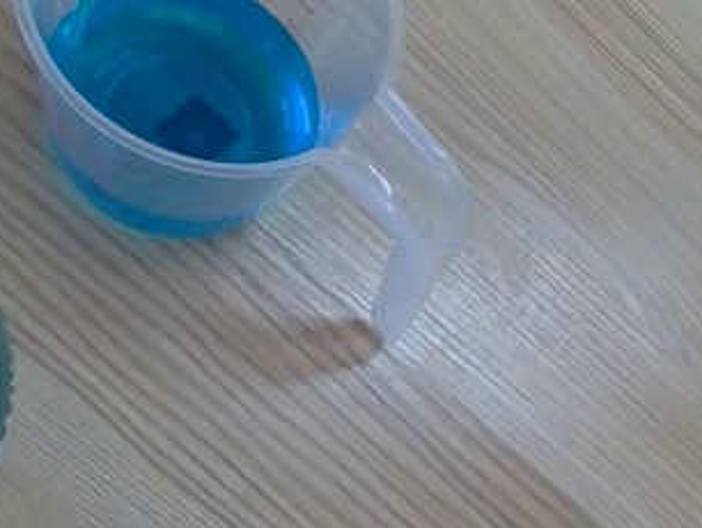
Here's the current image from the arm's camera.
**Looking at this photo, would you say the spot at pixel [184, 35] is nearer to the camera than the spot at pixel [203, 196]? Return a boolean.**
false

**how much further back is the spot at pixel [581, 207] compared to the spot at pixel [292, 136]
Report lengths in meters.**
approx. 0.058 m

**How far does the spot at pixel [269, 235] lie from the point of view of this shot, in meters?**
approx. 0.306 m

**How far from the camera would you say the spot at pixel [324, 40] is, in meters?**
approx. 0.275 m

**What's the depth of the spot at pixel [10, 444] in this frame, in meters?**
approx. 0.265 m

